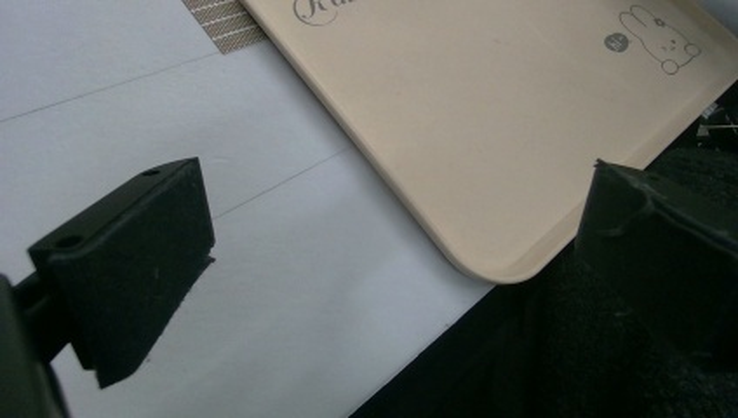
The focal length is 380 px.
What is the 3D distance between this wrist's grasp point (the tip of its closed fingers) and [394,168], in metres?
0.11

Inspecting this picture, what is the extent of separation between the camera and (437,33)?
268mm

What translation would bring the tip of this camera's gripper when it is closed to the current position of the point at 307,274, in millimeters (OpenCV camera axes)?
(-34, 35, 71)

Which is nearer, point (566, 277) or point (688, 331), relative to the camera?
point (688, 331)

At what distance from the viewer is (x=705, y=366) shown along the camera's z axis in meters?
0.06

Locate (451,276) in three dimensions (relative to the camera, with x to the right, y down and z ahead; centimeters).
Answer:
(4.3, 3.5, 19.7)

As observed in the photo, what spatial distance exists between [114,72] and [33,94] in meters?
0.04

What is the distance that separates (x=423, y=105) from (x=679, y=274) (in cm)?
19.1

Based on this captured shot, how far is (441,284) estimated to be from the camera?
19.3 cm

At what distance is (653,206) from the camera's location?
6.8 cm

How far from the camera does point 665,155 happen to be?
0.887 ft

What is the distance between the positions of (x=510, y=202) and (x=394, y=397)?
0.415 ft

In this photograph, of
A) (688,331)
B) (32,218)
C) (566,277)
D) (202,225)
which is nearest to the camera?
(688,331)

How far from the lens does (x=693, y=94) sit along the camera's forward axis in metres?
0.31

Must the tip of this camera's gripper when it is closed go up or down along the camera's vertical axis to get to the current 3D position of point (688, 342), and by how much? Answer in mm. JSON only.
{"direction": "down", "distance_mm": 27}

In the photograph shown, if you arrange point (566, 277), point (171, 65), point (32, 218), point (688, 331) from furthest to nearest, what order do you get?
point (566, 277) > point (171, 65) > point (32, 218) > point (688, 331)

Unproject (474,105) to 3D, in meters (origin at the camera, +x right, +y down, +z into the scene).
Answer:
(0.069, -0.068, 0.248)

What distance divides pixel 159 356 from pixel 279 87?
151 mm

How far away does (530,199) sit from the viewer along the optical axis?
227 millimetres

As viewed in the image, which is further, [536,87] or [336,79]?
[536,87]

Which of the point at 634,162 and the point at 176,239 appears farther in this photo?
the point at 634,162

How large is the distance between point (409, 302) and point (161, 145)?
146 millimetres

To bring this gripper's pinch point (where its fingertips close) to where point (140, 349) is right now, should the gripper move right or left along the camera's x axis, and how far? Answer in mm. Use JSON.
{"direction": "left", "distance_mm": 46}

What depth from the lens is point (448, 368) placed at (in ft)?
0.60

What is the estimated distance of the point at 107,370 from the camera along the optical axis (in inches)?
2.43

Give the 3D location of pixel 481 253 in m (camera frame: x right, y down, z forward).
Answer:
(0.060, 0.024, 0.204)

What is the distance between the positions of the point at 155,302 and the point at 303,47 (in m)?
0.20
